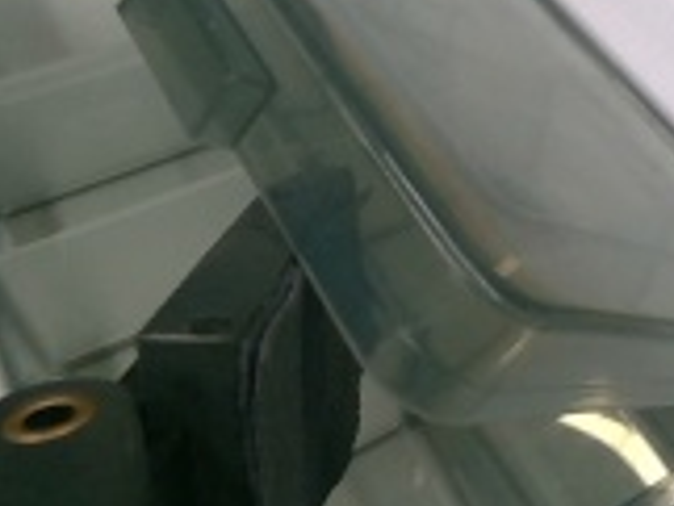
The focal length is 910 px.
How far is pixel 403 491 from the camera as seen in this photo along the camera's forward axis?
195mm

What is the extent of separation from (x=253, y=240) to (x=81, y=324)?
13.4cm

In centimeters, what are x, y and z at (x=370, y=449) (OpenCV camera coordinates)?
(0.8, 4.2, 20.0)

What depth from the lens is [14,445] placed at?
0.225 feet

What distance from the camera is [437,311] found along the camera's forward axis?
7.0cm

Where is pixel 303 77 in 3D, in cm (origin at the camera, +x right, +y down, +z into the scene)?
(-0.2, -1.4, 7.6)

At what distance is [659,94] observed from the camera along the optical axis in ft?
0.85

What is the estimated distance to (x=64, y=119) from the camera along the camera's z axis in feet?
0.75

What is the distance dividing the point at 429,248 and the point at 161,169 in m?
0.19

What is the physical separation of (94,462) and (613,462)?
0.15m

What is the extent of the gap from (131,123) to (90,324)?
2.14 inches

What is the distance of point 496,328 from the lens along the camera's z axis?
6.9cm

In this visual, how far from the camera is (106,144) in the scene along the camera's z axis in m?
0.24

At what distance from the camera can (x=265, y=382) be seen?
0.230 ft

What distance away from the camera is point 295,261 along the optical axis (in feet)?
0.26

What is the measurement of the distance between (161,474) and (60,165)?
182mm

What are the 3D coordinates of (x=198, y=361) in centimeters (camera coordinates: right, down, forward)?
(-0.9, 0.8, 6.9)
